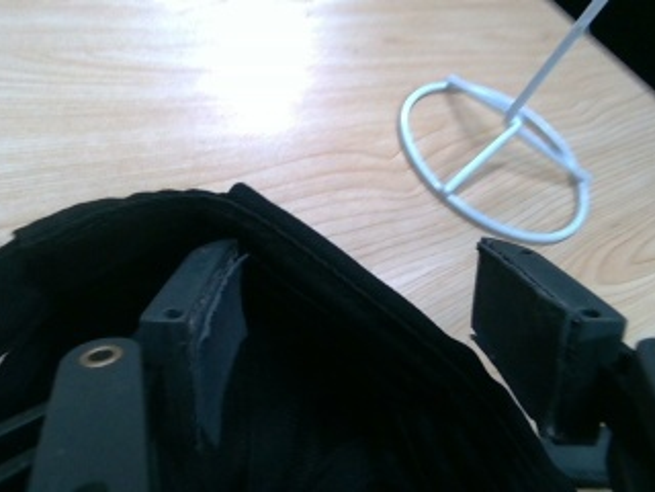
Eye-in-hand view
Next: pixel 226,462 or pixel 54,357, which is closer to the camera? Answer in a sentence. Answer: Checking pixel 226,462 against pixel 54,357, the one with less depth is pixel 54,357.
How far does pixel 267,388 sit from pixel 326,419? Answer in cm. Answer in a sentence. Answer: The Euclidean distance from pixel 326,419 to pixel 267,388 measures 2.3 centimetres.
Please report the distance between the lens and pixel 267,388. Answer in cm. Answer in a sentence. Answer: Judging by eye, pixel 267,388 is 15.4 centimetres from the camera.
Camera-to-pixel 613,257 range? Answer in cm. Answer in a sentence. Answer: Relative to the camera, pixel 613,257 sits at a depth of 27.8 centimetres.
How far is pixel 619,361 located from pixel 613,257? Answer in cm. Answer in a sentence. Answer: Pixel 613,257 lies at a distance from pixel 619,361 of about 24.4 centimetres.
Pixel 326,419 vs pixel 619,361: is the first one nearer the camera? Answer: no
